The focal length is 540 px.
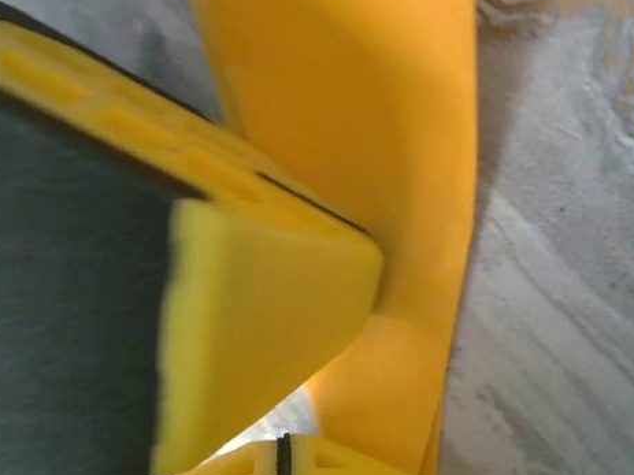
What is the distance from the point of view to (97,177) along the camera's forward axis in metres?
0.046

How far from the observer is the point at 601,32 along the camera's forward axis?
0.067 m

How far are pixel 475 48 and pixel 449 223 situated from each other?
0.024m

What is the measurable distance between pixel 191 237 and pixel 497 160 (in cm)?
4.6

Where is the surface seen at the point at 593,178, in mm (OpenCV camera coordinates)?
(34, -7, 69)

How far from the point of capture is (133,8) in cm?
11.0

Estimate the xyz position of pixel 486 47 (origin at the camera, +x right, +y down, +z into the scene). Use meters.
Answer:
(0.023, -0.025, 0.074)

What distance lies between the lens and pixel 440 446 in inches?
3.30

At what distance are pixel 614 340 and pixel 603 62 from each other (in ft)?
0.113

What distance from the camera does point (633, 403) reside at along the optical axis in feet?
0.228

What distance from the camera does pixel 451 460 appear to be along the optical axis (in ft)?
0.273

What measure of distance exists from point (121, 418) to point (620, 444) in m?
0.063

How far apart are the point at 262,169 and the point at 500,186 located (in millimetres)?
34

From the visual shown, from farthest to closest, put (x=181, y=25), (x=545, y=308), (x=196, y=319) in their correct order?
1. (x=181, y=25)
2. (x=545, y=308)
3. (x=196, y=319)

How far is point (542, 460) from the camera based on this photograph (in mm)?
76

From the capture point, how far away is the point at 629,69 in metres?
0.066

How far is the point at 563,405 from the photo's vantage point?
7.4 cm

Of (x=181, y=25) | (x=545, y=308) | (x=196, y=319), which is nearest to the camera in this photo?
(x=196, y=319)

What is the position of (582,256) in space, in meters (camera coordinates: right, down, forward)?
(0.034, 0.003, 0.071)

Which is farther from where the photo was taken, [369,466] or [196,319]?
[369,466]

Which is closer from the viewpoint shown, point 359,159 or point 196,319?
point 196,319

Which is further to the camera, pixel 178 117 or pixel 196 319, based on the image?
pixel 178 117

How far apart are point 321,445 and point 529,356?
34 mm
